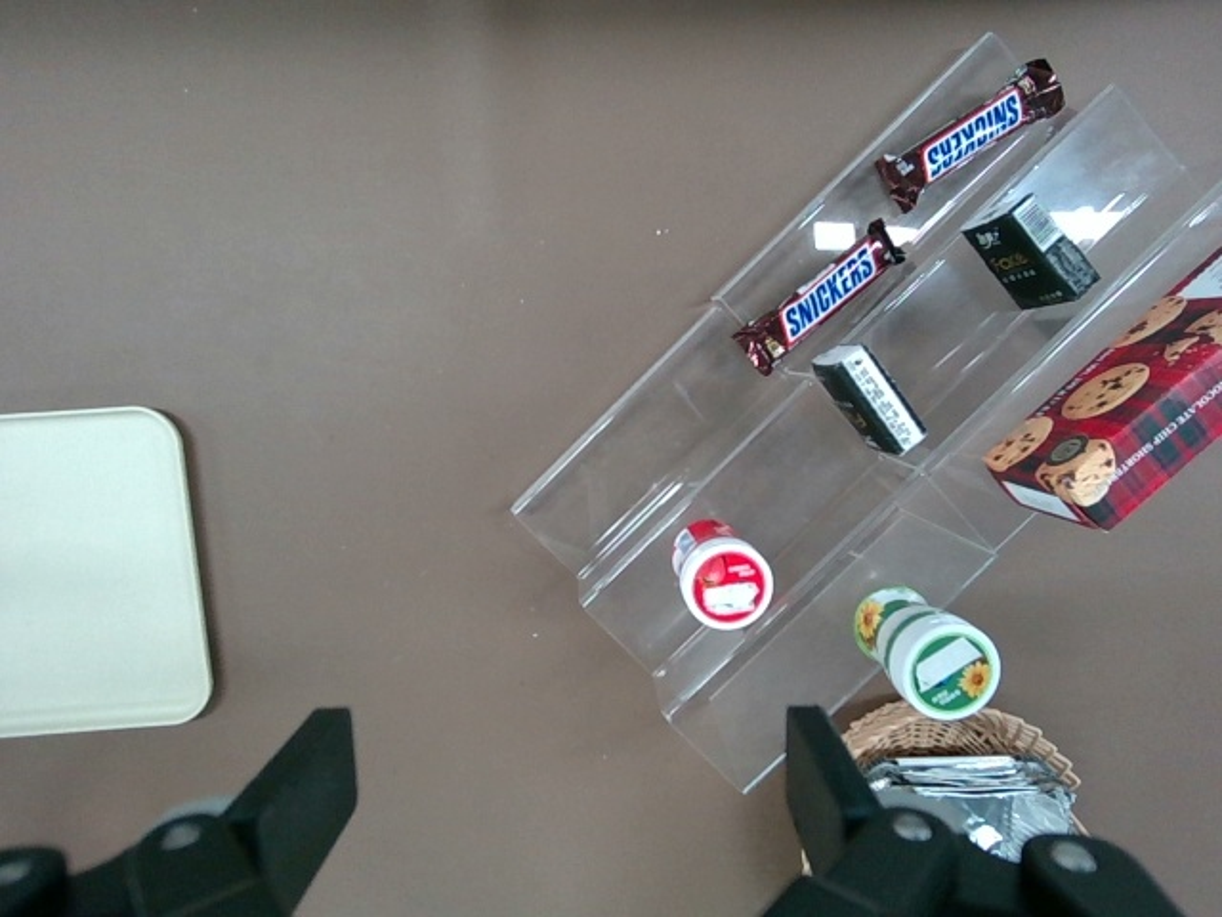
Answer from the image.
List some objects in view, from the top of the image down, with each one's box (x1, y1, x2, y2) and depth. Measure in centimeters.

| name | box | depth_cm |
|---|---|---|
| clear plastic tiered rack | [514, 34, 1199, 791] | 60.9 |
| small black box | [962, 195, 1100, 309] | 46.7 |
| brown chocolate bar | [733, 220, 905, 374] | 51.4 |
| small black box | [813, 344, 926, 455] | 45.0 |
| white cup with red label | [672, 520, 773, 630] | 40.1 |
| white cup with green label | [853, 586, 1001, 720] | 39.2 |
| wicker basket | [844, 701, 1081, 791] | 60.8 |

